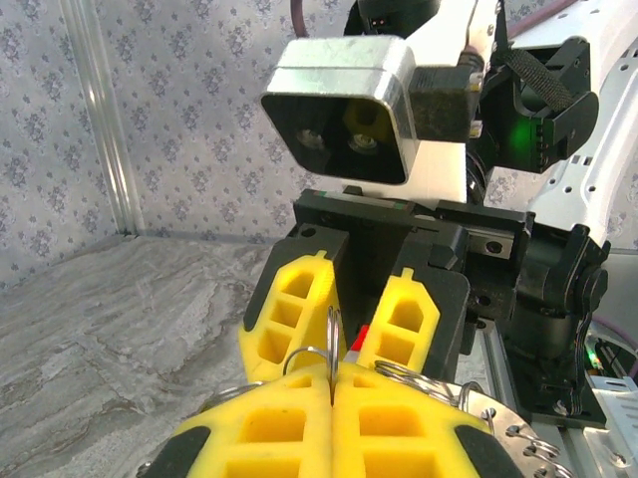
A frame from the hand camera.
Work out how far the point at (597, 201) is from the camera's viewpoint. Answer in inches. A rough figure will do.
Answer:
Approx. 13 inches.
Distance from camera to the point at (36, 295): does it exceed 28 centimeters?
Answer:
Yes.
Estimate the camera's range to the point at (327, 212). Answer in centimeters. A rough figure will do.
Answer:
Approx. 15 centimeters.
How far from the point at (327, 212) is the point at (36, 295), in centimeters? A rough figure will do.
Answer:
Approx. 62 centimeters.
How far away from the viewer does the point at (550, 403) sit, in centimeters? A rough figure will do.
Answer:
Approx. 35 centimeters.
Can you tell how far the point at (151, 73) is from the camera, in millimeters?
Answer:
Approx. 740 millimeters.
